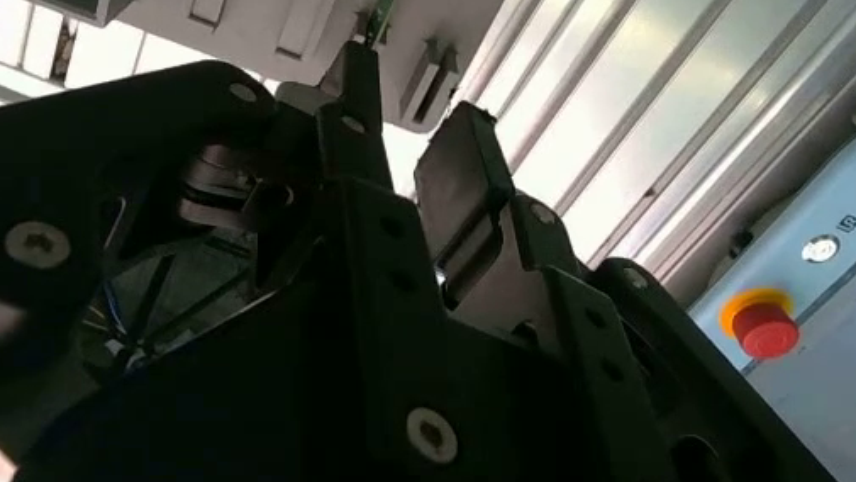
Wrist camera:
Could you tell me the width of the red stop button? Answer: About 2.7cm.
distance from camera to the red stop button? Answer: About 33.8cm.
